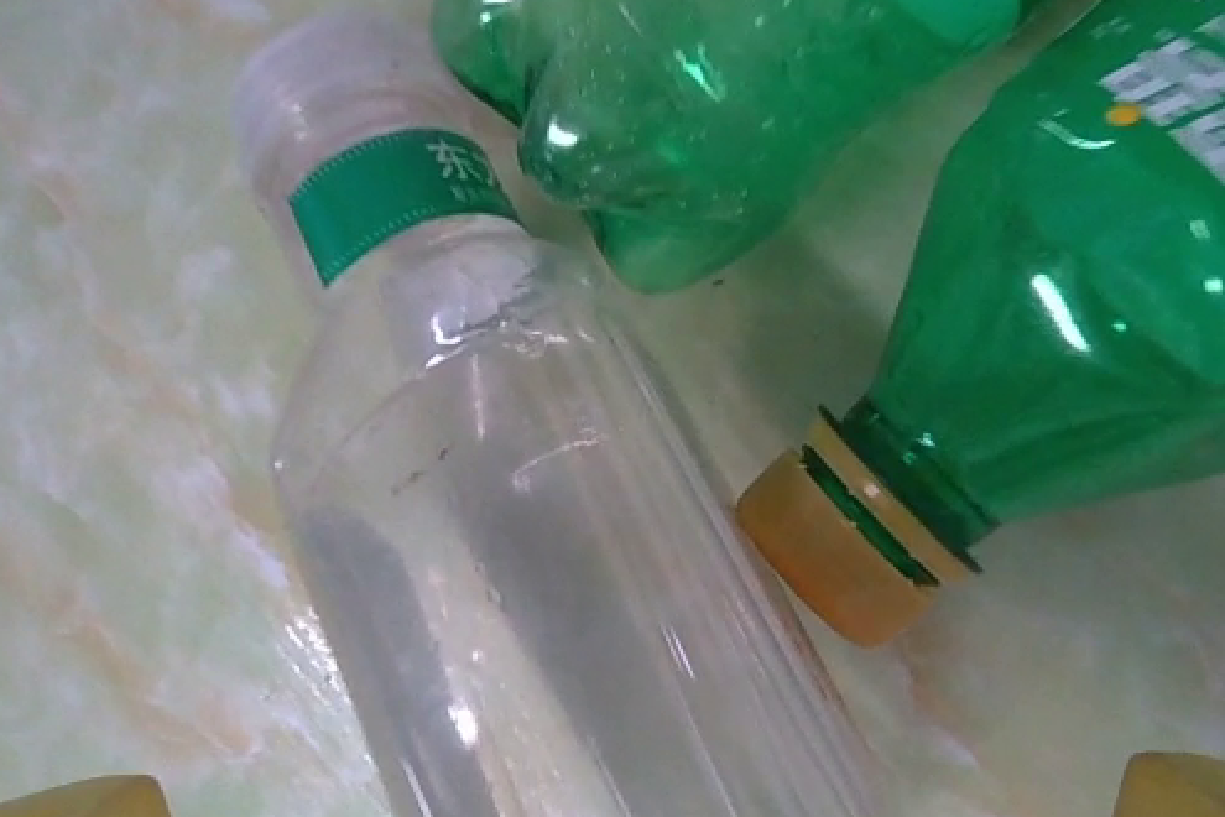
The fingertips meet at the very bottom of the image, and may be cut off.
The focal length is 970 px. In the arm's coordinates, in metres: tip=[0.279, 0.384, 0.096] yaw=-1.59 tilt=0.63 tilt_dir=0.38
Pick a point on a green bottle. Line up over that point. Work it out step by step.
Green bottle: pixel (1156, 285)
Spot straight below the gripper: (695, 763)
Gap right in the image ≈ 0.055 m
Gap up in the image ≈ 0.054 m
Image right, in the arm's axes = (cos(yaw), sin(yaw)) = (cos(-1.59), sin(-1.59)) = (-0.019, -1.000)
Image up, in the arm's axes = (-sin(yaw), cos(yaw)) = (1.000, -0.019)
Move = gap right * image right + gap up * image up = 0.055 * (-0.019, -1.000) + 0.054 * (1.000, -0.019) = (0.053, -0.056) m
Target = tip + move = (0.279, 0.384) + (0.053, -0.056) = (0.332, 0.328) m
Length of the move = sqrt(0.053^2 + (-0.056)^2) = 0.077 m
Lined up before moving (within 0.02 m)? 0.077 >= 0.02, so no
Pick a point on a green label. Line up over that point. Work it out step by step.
Green label: pixel (394, 184)
Spot straight below the gripper: (695, 763)
Gap right in the image ≈ -0.047 m
Gap up in the image ≈ 0.083 m
Image right, in the arm's axes = (cos(yaw), sin(yaw)) = (cos(-1.59), sin(-1.59)) = (-0.019, -1.000)
Image up, in the arm's axes = (-sin(yaw), cos(yaw)) = (1.000, -0.019)
Move = gap right * image right + gap up * image up = -0.047 * (-0.019, -1.000) + 0.083 * (1.000, -0.019) = (0.084, 0.045) m
Target = tip + move = (0.279, 0.384) + (0.084, 0.045) = (0.363, 0.429) m
Length of the move = sqrt(0.084^2 + 0.045^2) = 0.095 m
Lined up before moving (within 0.02 m)? 0.095 >= 0.02, so no
